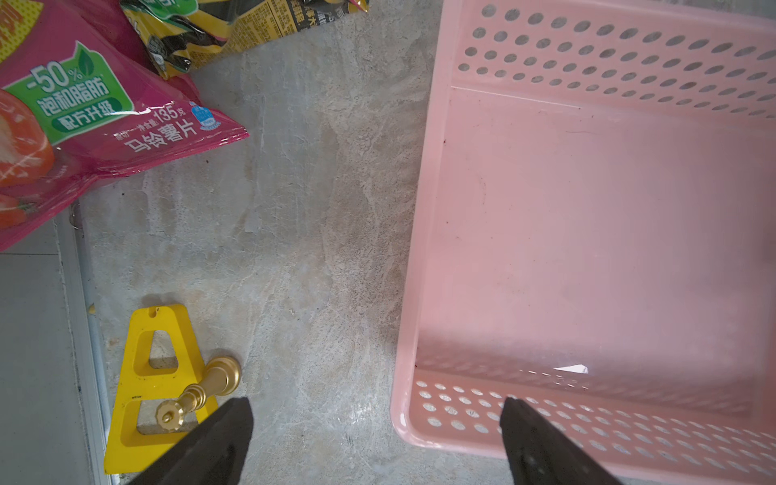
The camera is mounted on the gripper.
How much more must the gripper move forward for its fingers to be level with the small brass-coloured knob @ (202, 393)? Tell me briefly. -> 6.8cm forward.
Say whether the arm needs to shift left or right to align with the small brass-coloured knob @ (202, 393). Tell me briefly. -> Easy: left.
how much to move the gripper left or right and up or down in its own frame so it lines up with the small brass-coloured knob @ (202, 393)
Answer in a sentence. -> Move the gripper 12.6cm left and 8.4cm down.
